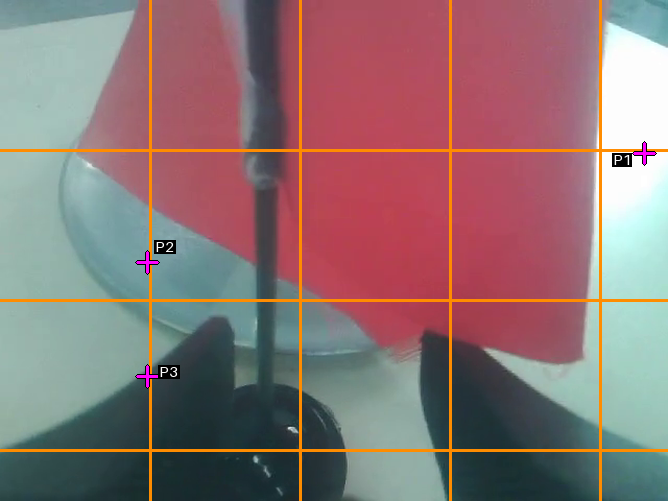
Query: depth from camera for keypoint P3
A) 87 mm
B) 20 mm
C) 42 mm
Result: A)
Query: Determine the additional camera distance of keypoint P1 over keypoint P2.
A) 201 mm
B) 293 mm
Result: A)
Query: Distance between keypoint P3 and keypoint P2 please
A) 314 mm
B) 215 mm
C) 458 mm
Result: B)
